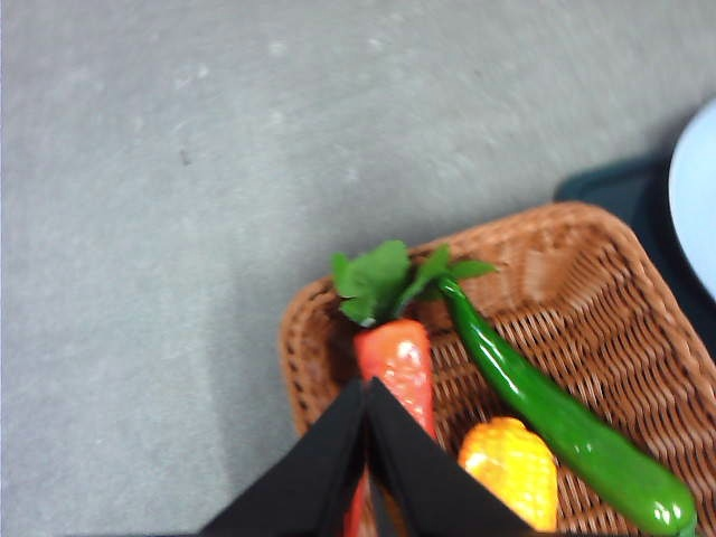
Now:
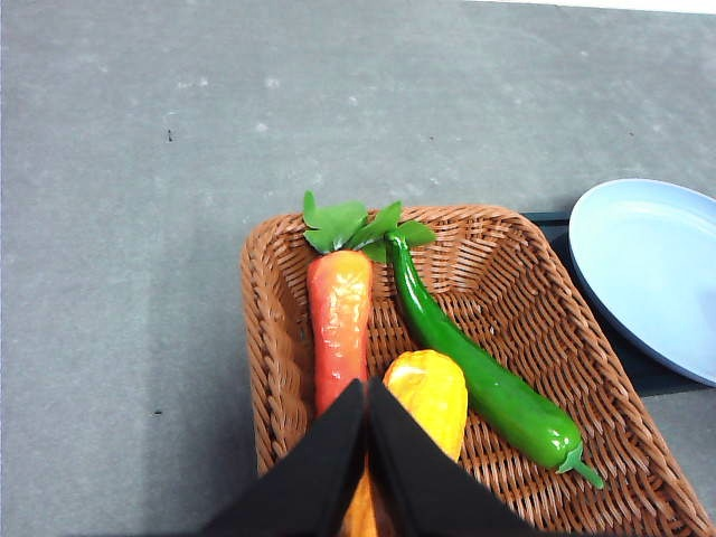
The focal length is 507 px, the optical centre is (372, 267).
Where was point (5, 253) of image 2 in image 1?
[64, 346]
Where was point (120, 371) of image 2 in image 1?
[198, 460]
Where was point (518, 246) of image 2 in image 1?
[602, 253]
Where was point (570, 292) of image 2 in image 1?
[673, 321]
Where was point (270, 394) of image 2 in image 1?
hidden
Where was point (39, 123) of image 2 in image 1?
[55, 178]
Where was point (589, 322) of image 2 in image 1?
[700, 360]
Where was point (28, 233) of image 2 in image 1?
[79, 318]
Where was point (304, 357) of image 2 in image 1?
hidden
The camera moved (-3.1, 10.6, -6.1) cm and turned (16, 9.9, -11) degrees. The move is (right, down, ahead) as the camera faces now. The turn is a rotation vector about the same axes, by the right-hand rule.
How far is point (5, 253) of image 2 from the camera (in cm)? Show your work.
Same point in image 1: (64, 346)
Lens distortion: small
Without the rotation = (64, 346) rotated by (-16, -9.9, 11) degrees = (-130, 438)
Disparity in y = 438 - 253 = 185 px
Pixels from centre = 438 - 267 = 171 px
Depth = (focal length × move down - pixels from centre × move ahead) / disparity = (507 × 10.6 - 171 × (-6.1)) / 185 = (5374.2 - (-1043.1)) / 185 = 6417.3 / 185 = 34.7 cm
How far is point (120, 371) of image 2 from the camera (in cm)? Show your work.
Same point in image 1: (198, 460)
Lens distortion: small
Without the rotation = (198, 460) rotated by (-16, -9.9, 11) degrees = (-7, 616)
Disparity in y = 616 - 371 = 245 px
Pixels from centre = 616 - 267 = 349 px
Depth = (focal length × move down - pixels from centre × move ahead) / disparity = (507 × 10.6 - 349 × (-6.1)) / 245 = (5374.2 - (-2128.9)) / 245 = 7503.1 / 245 = 30.6 cm
